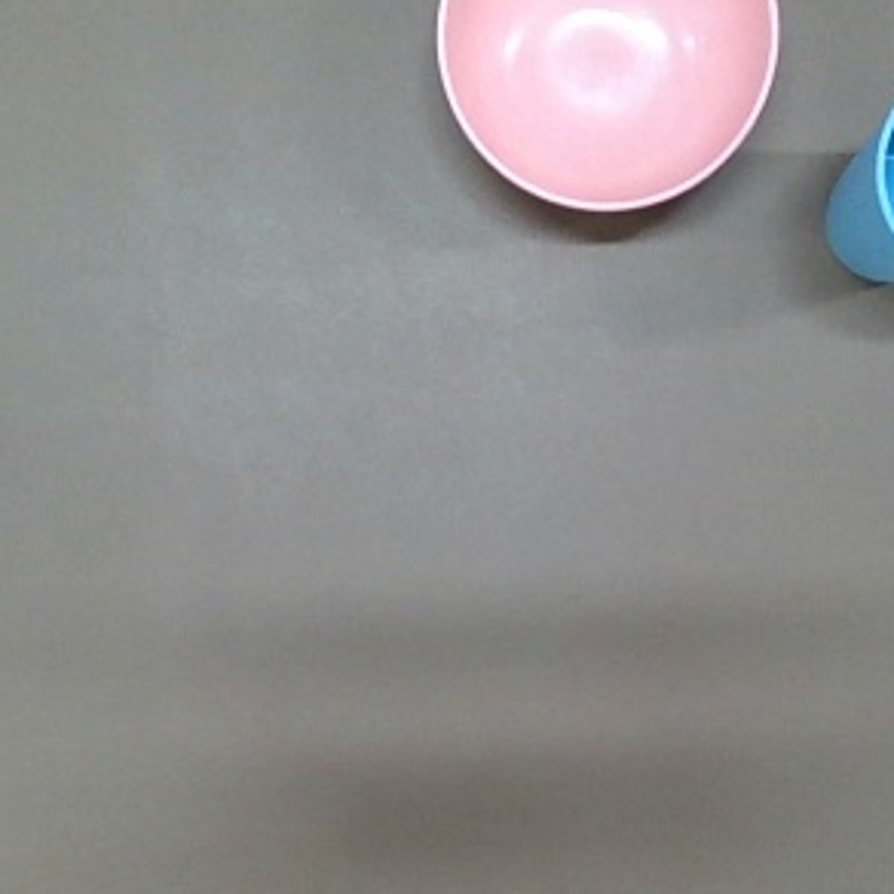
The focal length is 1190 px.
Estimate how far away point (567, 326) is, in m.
0.532
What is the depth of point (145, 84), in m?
0.522
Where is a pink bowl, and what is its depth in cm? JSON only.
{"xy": [610, 1], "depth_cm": 49.8}
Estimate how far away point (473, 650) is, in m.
0.550
